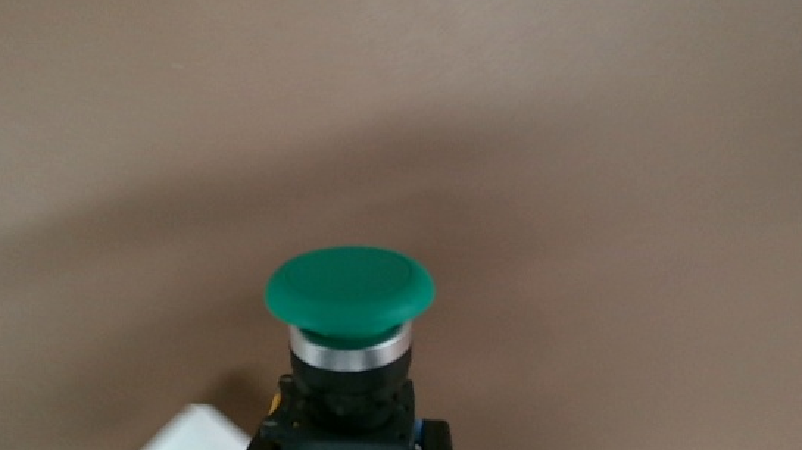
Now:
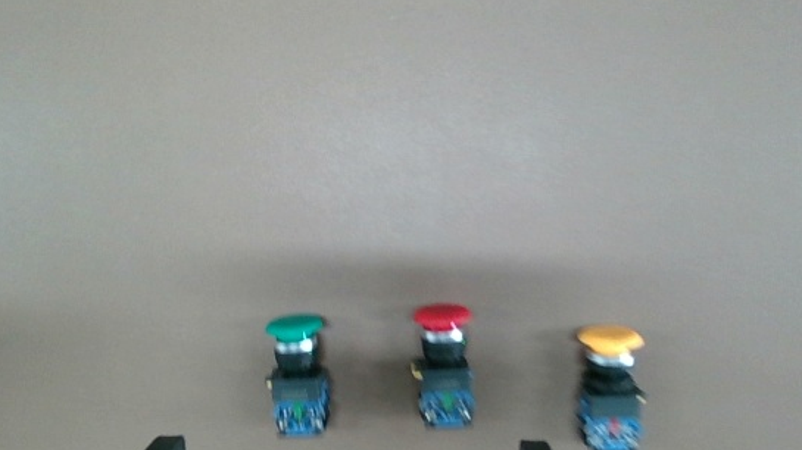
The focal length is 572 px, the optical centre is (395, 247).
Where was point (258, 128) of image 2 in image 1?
out of view
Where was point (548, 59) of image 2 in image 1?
out of view
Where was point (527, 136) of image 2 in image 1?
out of view
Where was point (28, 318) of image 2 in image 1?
[445, 190]
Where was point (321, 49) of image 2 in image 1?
out of view
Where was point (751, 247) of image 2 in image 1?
out of view
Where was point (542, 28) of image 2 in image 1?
out of view
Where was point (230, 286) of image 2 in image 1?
[679, 63]
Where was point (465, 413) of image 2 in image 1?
out of view
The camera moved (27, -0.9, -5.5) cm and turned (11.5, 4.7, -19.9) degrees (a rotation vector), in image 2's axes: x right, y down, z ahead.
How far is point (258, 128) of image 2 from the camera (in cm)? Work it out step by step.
Same point in image 1: out of view, so can't triangulate
Estimated depth ≈ 39.5 cm
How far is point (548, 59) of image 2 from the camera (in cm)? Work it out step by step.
Same point in image 1: out of view, so can't triangulate
Estimated depth ≈ 38.1 cm
